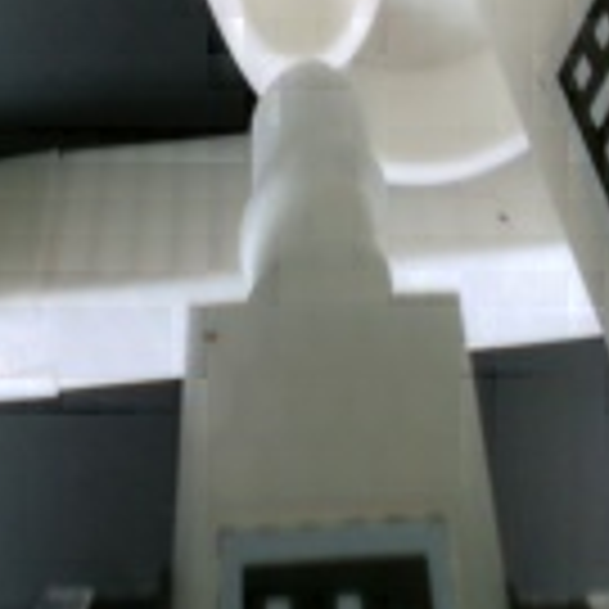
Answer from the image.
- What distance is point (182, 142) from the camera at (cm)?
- 19.0 centimetres
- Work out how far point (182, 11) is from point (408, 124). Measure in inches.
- 2.3 inches
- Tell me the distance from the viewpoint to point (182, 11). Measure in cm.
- 17.3 centimetres
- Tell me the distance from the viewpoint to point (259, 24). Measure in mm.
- 143 millimetres
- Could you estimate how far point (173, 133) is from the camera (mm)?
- 189 millimetres
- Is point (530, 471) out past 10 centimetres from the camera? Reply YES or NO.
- YES
